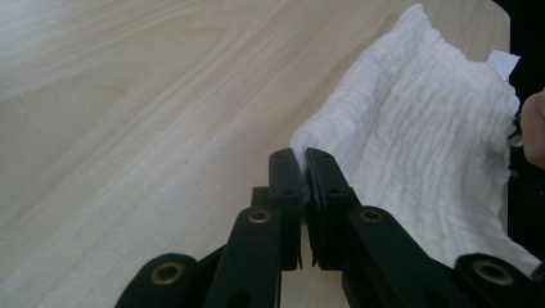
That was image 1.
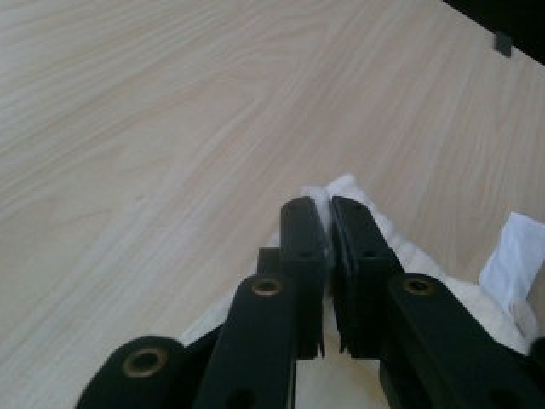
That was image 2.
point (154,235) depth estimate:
17 centimetres.
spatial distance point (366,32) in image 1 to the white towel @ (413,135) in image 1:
12 centimetres.
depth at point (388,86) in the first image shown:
21 centimetres.
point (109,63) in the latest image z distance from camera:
22 centimetres.
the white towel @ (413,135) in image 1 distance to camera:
19 centimetres.
